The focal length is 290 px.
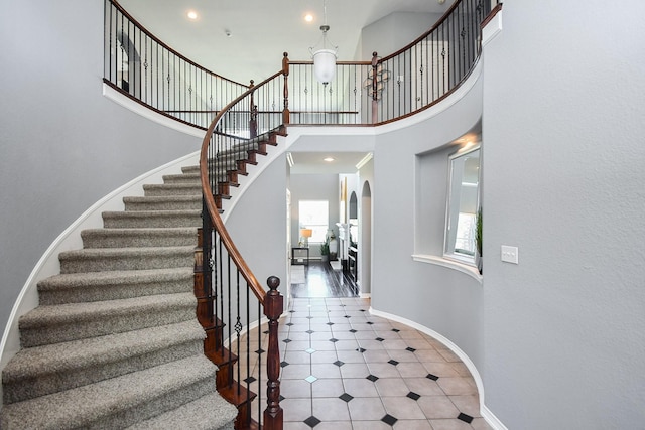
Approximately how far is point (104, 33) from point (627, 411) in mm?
4893

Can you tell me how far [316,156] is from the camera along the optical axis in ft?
15.7

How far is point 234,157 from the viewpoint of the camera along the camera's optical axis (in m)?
4.36

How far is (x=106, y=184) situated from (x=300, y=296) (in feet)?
12.1

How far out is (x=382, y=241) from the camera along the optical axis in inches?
171

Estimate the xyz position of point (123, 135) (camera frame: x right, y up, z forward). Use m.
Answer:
(-2.27, 0.91, 3.30)

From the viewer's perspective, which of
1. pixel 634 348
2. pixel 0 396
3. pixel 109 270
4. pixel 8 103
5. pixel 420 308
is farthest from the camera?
pixel 420 308

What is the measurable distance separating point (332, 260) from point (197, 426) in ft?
28.2

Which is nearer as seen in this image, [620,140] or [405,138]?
[620,140]

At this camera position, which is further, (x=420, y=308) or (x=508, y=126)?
(x=420, y=308)

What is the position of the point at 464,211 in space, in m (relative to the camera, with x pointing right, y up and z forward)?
(1.70, 0.04, 3.48)

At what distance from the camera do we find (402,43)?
217 inches

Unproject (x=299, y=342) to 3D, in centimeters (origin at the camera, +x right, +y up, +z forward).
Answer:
(-28, -157, 356)

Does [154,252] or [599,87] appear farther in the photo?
[154,252]

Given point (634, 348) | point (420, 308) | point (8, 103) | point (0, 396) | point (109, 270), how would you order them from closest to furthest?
point (634, 348) < point (0, 396) < point (8, 103) < point (109, 270) < point (420, 308)

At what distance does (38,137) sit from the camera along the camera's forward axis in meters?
2.08

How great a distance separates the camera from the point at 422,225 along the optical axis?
13.1ft

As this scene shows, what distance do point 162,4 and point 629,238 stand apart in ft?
22.1

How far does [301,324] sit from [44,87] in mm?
3671

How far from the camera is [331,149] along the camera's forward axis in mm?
4418

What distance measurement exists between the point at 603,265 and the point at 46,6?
3.95 metres

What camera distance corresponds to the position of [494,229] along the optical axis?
2.14 m

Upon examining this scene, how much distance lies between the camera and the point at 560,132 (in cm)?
160
